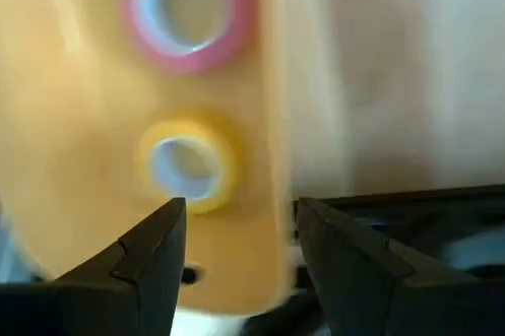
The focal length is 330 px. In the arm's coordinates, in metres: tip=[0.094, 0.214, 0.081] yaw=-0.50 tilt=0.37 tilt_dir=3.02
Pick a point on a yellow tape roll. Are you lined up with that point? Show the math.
Yellow tape roll: at (187, 165)
Where the gripper would land: (289, 113)
Offset right in the picture ≈ -0.059 m
Offset up in the picture ≈ -0.039 m
Picture right, in the arm's axes = (cos(yaw), sin(yaw)) = (cos(-0.50), sin(-0.50)) = (0.878, -0.479)
Picture up, in the arm's axes = (-sin(yaw), cos(yaw)) = (0.479, 0.878)
Move = offset right × picture right + offset up × picture up = -0.059 × (0.878, -0.479) + (-0.039) × (0.479, 0.878) = (-0.070, -0.006) m
Goal = tip + move = (0.094, 0.214) + (-0.070, -0.006) = (0.024, 0.208) m
Distance to move = √((-0.070)² + (-0.006)²) = 0.070 m
Lined up (within 0.02 m)? 0.070 ≥ 0.02, so no
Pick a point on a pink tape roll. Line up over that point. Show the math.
Pink tape roll: at (189, 11)
Where the gripper would land: (289, 113)
Offset right in the picture ≈ -0.057 m
Offset up in the picture ≈ 0.052 m
Picture right, in the arm's axes = (cos(yaw), sin(yaw)) = (cos(-0.50), sin(-0.50)) = (0.878, -0.479)
Picture up, in the arm's axes = (-sin(yaw), cos(yaw)) = (0.479, 0.878)
Move = offset right × picture right + offset up × picture up = -0.057 × (0.878, -0.479) + 0.052 × (0.479, 0.878) = (-0.025, 0.073) m
Goal = tip + move = (0.094, 0.214) + (-0.025, 0.073) = (0.069, 0.287) m
Distance to move = √((-0.025)² + 0.073²) = 0.077 m
Already lined up (within 0.02 m)? 0.077 ≥ 0.02, so no
